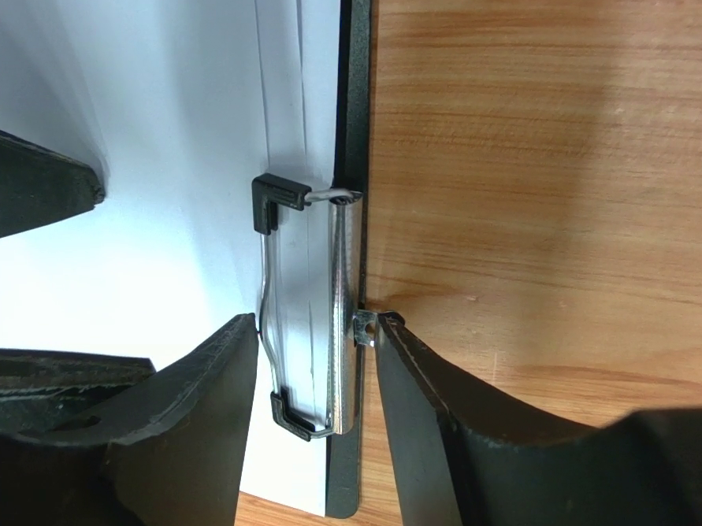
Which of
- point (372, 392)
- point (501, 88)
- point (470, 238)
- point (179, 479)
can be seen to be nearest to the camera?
point (179, 479)

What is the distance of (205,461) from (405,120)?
0.083 metres

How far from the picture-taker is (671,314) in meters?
0.128

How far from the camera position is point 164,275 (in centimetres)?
16.4

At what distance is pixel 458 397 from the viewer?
85mm

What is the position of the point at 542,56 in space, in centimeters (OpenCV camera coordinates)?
(3.8, -4.1, 10.4)

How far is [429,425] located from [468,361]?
64 millimetres

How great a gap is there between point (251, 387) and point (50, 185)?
0.080 meters

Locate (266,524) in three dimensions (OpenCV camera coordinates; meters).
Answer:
(-0.041, 0.126, 0.240)

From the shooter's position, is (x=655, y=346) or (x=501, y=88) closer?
(x=501, y=88)

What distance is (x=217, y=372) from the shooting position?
97mm

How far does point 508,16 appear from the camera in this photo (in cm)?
10.1

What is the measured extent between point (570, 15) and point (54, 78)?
127 millimetres

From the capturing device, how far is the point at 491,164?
11.8 cm

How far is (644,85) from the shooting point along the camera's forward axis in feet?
0.336

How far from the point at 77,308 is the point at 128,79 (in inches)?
3.81

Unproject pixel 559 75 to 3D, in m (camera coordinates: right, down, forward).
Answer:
(0.042, -0.038, 0.105)

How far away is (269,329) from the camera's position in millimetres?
158

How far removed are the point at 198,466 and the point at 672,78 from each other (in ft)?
0.371

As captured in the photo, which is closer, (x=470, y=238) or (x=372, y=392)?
(x=470, y=238)

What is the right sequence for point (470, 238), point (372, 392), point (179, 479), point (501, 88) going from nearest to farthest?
point (179, 479)
point (501, 88)
point (470, 238)
point (372, 392)

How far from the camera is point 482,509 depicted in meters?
0.062

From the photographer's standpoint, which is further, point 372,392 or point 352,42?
point 372,392
